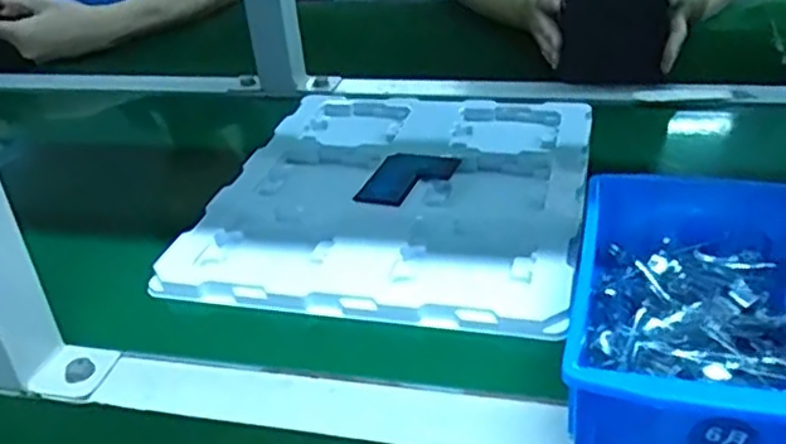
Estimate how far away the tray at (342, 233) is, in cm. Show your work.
Endpoints: (152, 266), (569, 308)
Real size: about 33.4 cm
Size in the image = sqrt((569 - 152)^2 + (308 - 266)^2) = 419 px
Focal length: about 770 px
Distance = focal length * real size / size in the image = 770 * 33.4 / 419 = 61.4 cm
